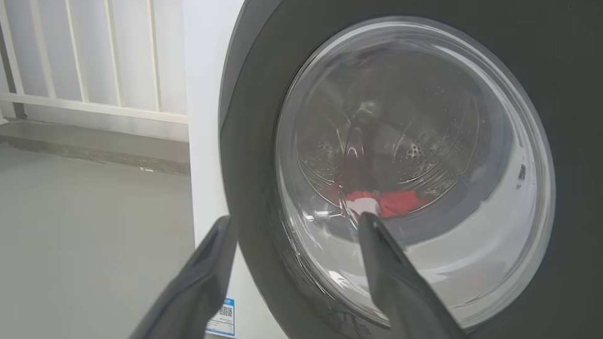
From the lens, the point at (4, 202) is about 1.083m away.
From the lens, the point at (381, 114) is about 0.472m away.
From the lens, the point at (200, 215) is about 0.504m away.
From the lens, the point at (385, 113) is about 0.470m away.
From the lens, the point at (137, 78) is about 1.351m away.
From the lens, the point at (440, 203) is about 0.493m away.
